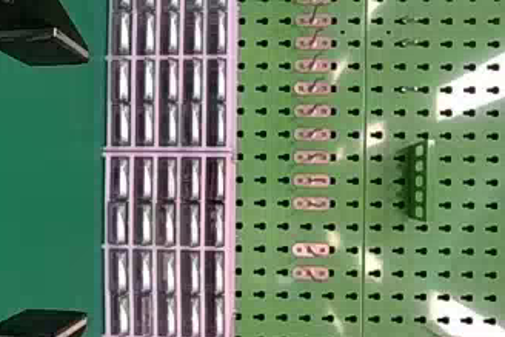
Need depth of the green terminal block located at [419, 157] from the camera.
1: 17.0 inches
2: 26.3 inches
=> 2
